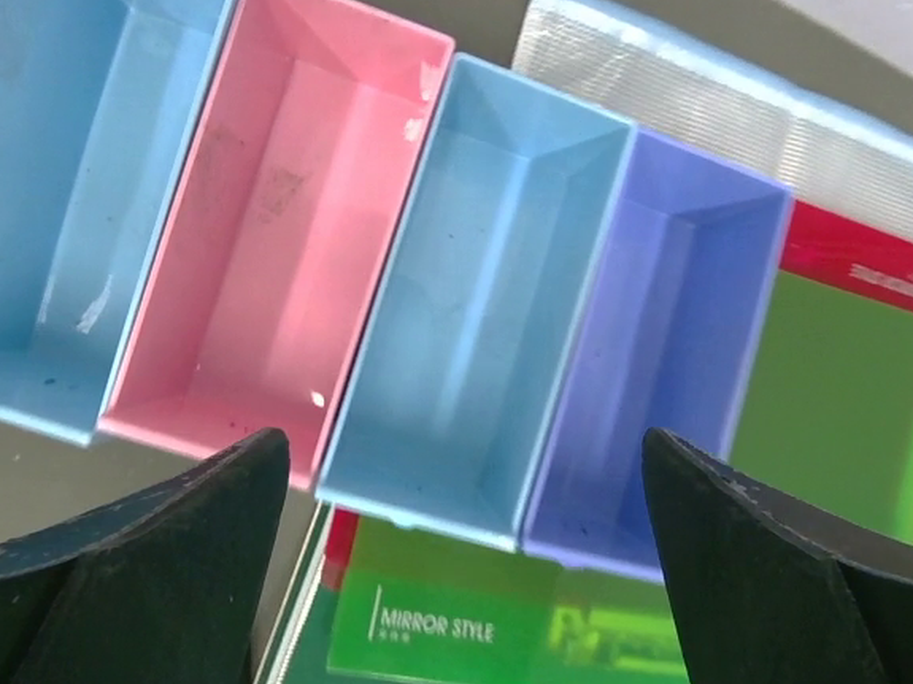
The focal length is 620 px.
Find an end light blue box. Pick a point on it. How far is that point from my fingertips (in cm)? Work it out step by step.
Where the fingertips would meet: at (463, 440), depth: about 14.9 cm
End light blue box: at (470, 335), depth: about 29.7 cm
Forward = object depth - fingertip depth = 29.7 - 14.9 = 14.8 cm
Right of the fingertips: about 0.0 cm
Down from the fingertips: about -3.0 cm
Straight-line distance = sqrt(forward^2 + right^2 + down^2) = sqrt(14.8^2 + 0.0^2 + (-3.0)^2) = 15.1 cm
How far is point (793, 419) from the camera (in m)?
0.339
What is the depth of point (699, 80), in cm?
32.5
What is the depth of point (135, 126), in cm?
27.2
